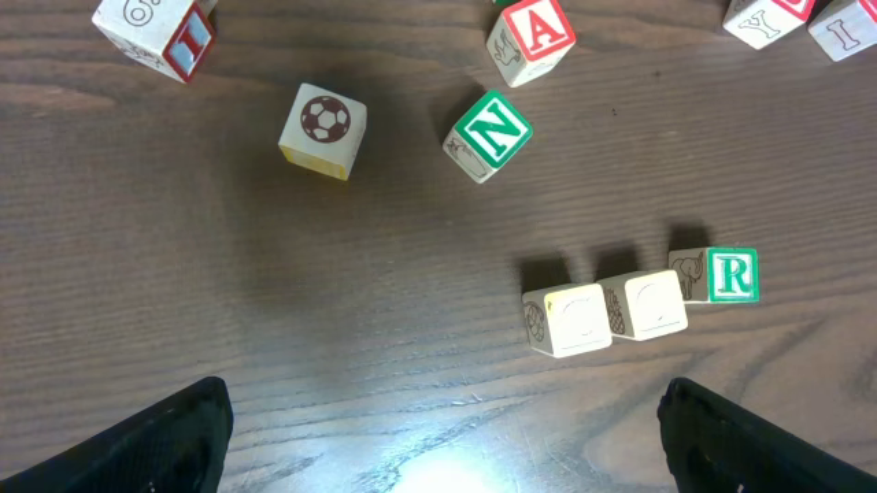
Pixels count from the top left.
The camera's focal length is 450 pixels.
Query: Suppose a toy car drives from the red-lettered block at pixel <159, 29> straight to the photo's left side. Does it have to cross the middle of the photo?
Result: no
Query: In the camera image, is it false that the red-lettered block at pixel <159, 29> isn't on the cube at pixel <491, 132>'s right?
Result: no
